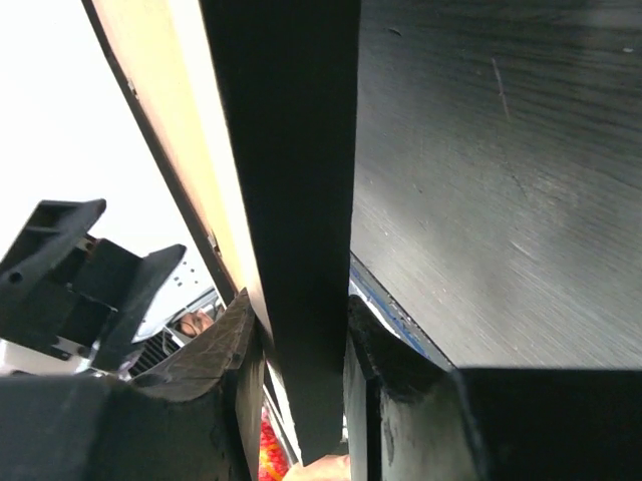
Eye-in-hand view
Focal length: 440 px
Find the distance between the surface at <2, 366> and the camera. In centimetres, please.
about 31.2 centimetres

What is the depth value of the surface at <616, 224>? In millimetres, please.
about 94 millimetres

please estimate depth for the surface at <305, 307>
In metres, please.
about 0.097 metres

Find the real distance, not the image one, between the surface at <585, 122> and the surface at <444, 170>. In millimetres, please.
about 69 millimetres

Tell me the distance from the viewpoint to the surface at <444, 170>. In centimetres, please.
about 15.3 centimetres

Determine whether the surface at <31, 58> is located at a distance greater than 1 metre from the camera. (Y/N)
N

